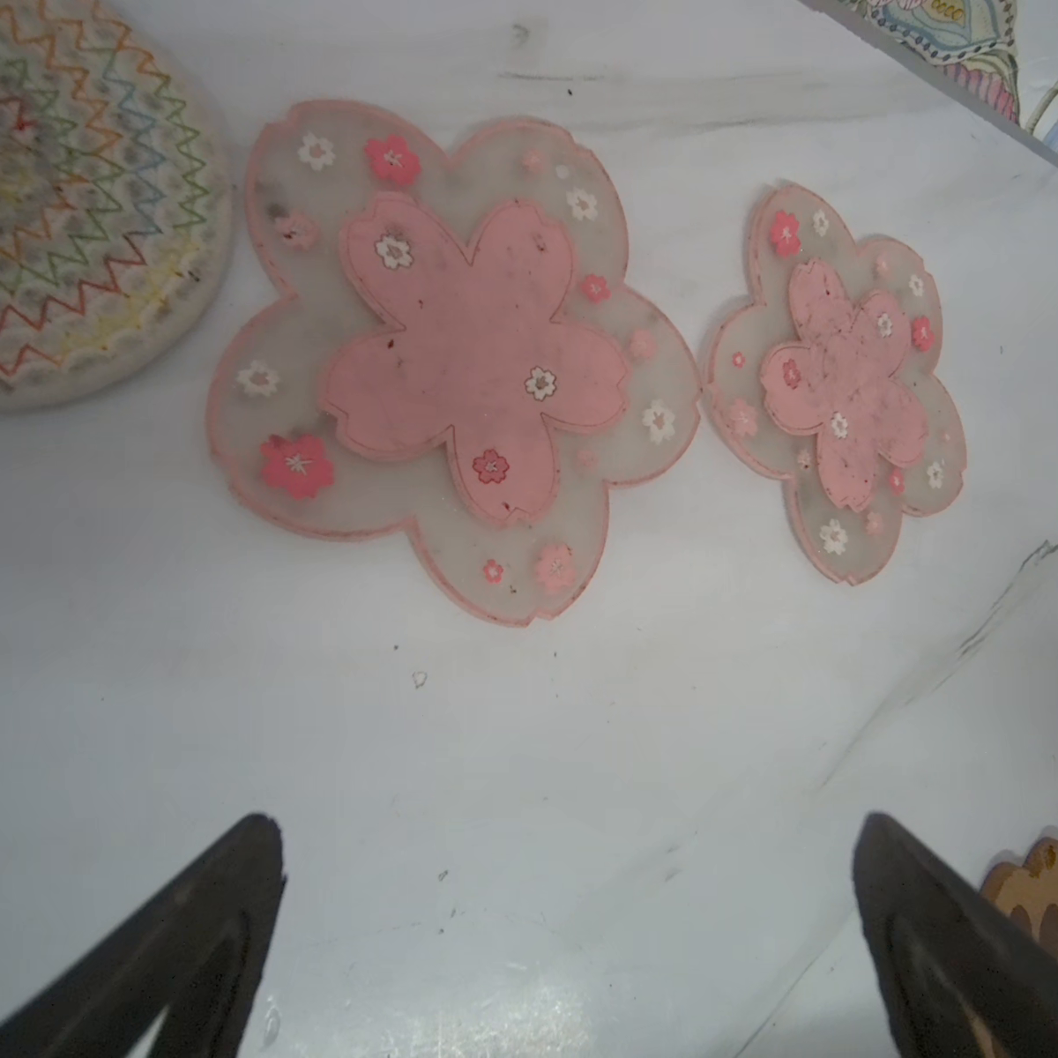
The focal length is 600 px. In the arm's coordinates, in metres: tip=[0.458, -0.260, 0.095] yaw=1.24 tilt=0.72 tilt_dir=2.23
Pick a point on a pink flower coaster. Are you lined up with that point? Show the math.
Pink flower coaster: pixel (456, 383)
Where the gripper would land, going straight down: (433, 737)
Offset right in the image ≈ 0.004 m
Offset up in the image ≈ 0.099 m
Image right, in the arm's axes = (cos(yaw), sin(yaw)) = (cos(1.24), sin(1.24)) = (0.325, 0.946)
Image up, in the arm's axes = (-sin(yaw), cos(yaw)) = (-0.946, 0.325)
Move = offset right × image right + offset up × image up = 0.004 × (0.325, 0.946) + 0.099 × (-0.946, 0.325) = (-0.092, 0.036) m
New position = tip + move = (0.458, -0.260) + (-0.092, 0.036) = (0.366, -0.224) m
Distance to move = √((-0.092)² + 0.036²) = 0.099 m
Lined up (within 0.02 m)? 0.099 ≥ 0.02, so no
